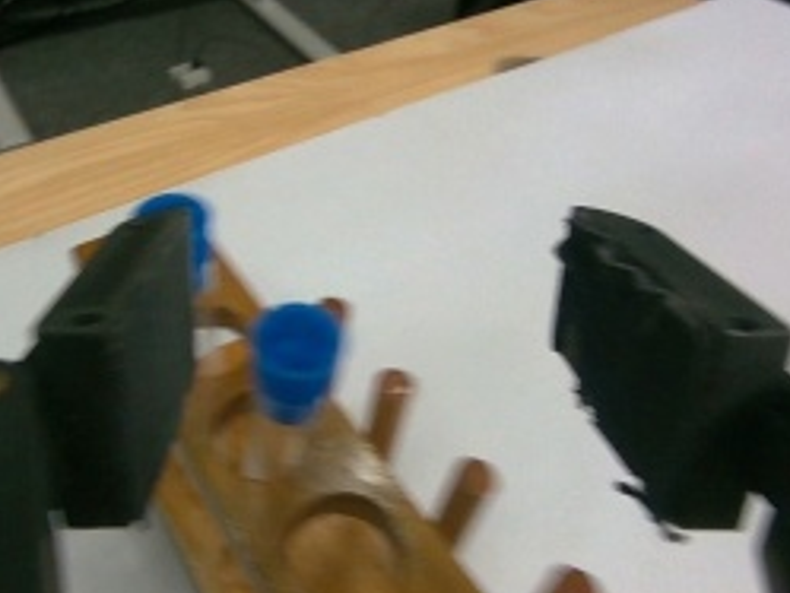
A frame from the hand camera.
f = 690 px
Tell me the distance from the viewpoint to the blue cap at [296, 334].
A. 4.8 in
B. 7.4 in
A
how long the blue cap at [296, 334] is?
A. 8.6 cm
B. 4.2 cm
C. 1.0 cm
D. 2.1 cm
D
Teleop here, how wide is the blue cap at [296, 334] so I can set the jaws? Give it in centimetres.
1.3 cm.
